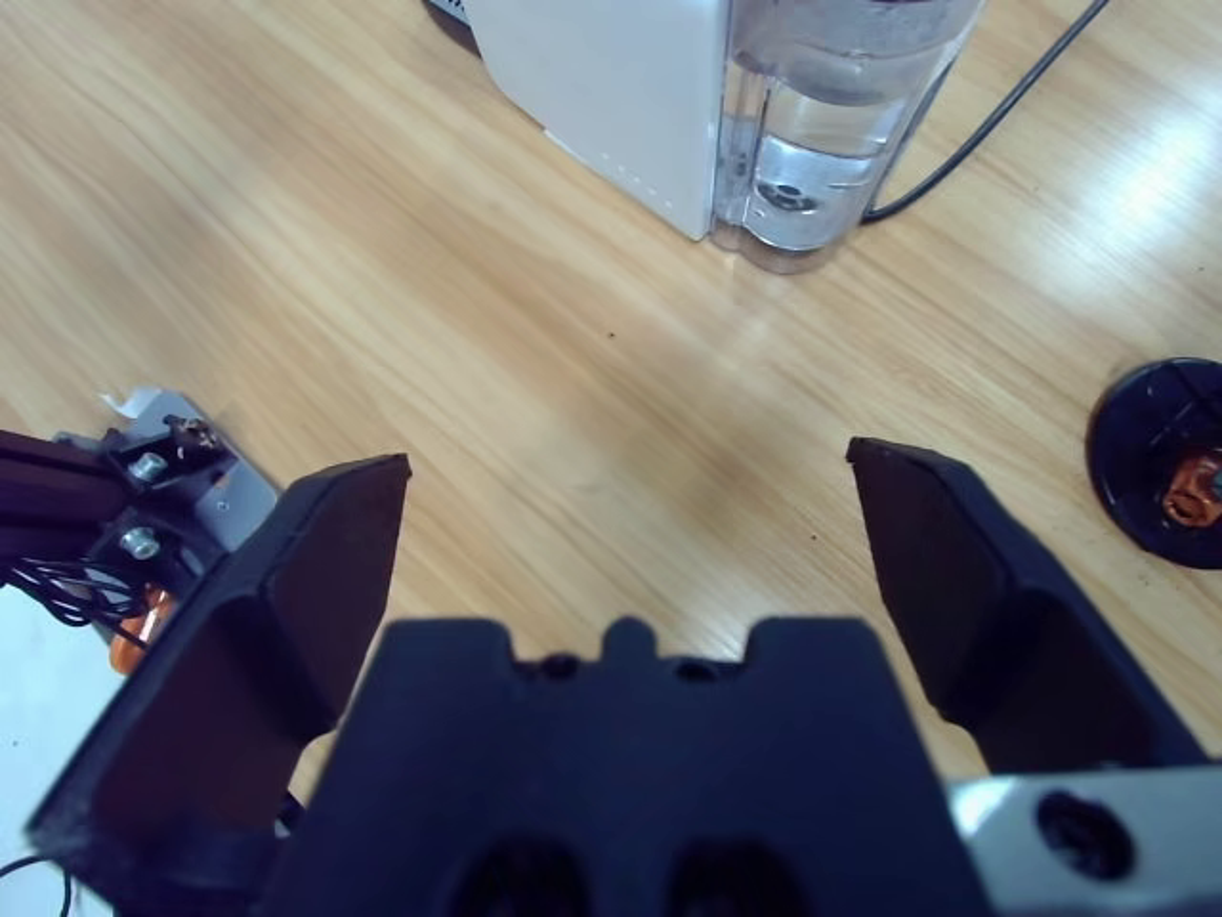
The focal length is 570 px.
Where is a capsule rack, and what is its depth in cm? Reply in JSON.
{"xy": [1171, 461], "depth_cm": 27.3}
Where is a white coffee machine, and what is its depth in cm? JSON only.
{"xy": [611, 77], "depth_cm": 26.3}
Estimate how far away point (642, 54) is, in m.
0.24
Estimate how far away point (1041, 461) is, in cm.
29.8
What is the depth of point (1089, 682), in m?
0.06
